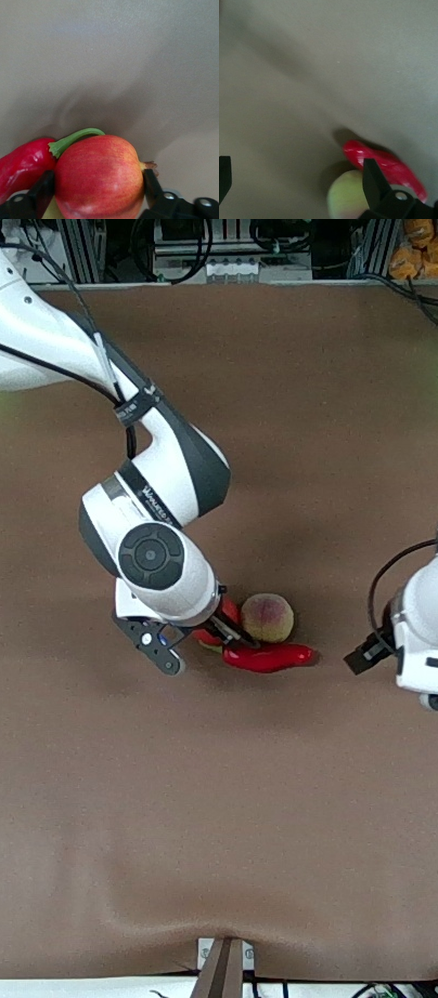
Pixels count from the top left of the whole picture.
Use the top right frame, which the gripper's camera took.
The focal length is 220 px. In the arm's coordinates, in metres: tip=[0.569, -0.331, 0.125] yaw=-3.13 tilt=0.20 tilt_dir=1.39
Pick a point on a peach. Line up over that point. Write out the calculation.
Peach: at (347, 200)
Spot straight below the gripper: (307, 106)
Error right in the image ≈ 0.049 m
Error up in the image ≈ -0.107 m
Image right, in the arm's axes = (cos(yaw), sin(yaw)) = (cos(-3.13), sin(-3.13)) = (-1.000, -0.012)
Image up, in the arm's axes = (-sin(yaw), cos(yaw)) = (0.012, -1.000)
Move = error right × image right + error up × image up = 0.049 × (-1.000, -0.012) + (-0.107) × (0.012, -1.000) = (-0.050, 0.106) m
New position = tip + move = (0.569, -0.331) + (-0.050, 0.106) = (0.519, -0.225) m
Distance to move = √((-0.050)² + 0.106²) = 0.117 m
Lined up to begin with (within 0.02 m)? 0.117 ≥ 0.02, so no
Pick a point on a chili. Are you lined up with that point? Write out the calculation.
Chili: at (385, 162)
Spot straight below the gripper: (307, 106)
Error right in the image ≈ 0.096 m
Error up in the image ≈ -0.063 m
Image right, in the arm's axes = (cos(yaw), sin(yaw)) = (cos(-3.13), sin(-3.13)) = (-1.000, -0.012)
Image up, in the arm's axes = (-sin(yaw), cos(yaw)) = (0.012, -1.000)
Move = error right × image right + error up × image up = 0.096 × (-1.000, -0.012) + (-0.063) × (0.012, -1.000) = (-0.097, 0.062) m
New position = tip + move = (0.569, -0.331) + (-0.097, 0.062) = (0.472, -0.269) m
Distance to move = √((-0.097)² + 0.062²) = 0.115 m
Lined up (within 0.02 m)? 0.115 ≥ 0.02, so no
